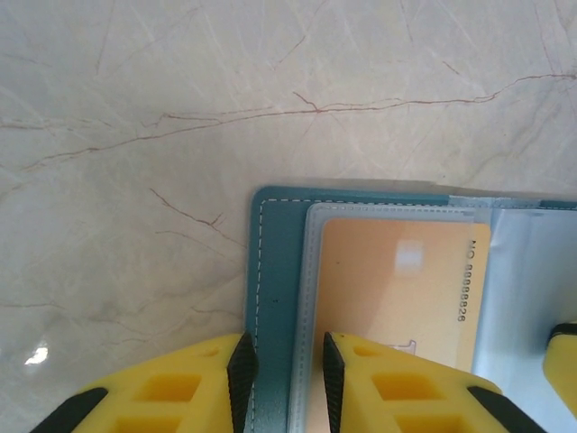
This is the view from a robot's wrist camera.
Along the camera's viewing axis, the wallet located at (x=275, y=271) is 9.3cm out.
Pixel (x=192, y=41) sits 7.9cm from the camera.
The actual distance between the wallet located at (x=275, y=271) and the tan card located at (x=397, y=289) is close to 3.5cm.
The scene depth at the tan card located at (x=397, y=289) is 9.9cm.
